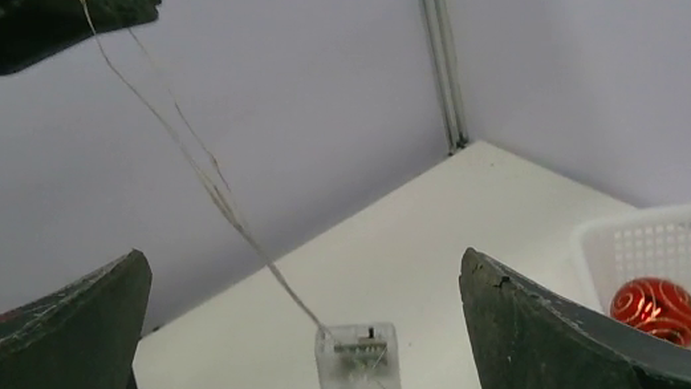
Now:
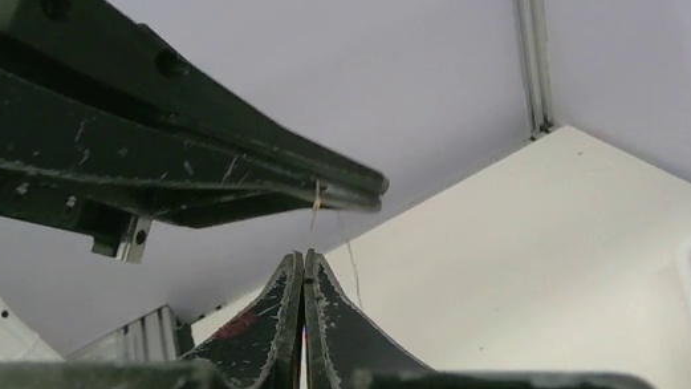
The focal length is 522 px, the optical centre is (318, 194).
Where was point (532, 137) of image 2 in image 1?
[450, 153]
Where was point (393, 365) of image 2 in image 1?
on the gripper
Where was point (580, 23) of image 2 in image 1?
[483, 46]
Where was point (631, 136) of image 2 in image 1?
[534, 146]
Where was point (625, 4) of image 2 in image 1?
[519, 29]
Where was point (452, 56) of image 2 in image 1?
[373, 78]
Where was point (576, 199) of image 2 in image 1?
[489, 205]
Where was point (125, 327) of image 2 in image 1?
hidden
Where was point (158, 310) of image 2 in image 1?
hidden
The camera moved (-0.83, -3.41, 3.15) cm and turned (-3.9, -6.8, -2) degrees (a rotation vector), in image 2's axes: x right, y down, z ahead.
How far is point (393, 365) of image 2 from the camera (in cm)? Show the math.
Match in image 1: it moves with the camera, so can't triangulate
Estimated depth: about 7.5 cm
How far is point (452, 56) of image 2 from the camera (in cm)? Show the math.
Match in image 1: (373, 78)
Lens distortion: small
With the camera's turn undone = (373, 78) rotated by (3.9, 6.8, 2) degrees = (443, 40)
Disparity in y = 40 - 56 = -16 px
Pixels from centre = 40 - 194 = -154 px
Depth = (focal length * move down - pixels from centre * move ahead) / disparity = (522 * (-3.41) - (-154) * 3.15) / (-16) = (-1780.02 - (-485.1)) / (-16) = -1294.92 / (-16) = 80.9 cm
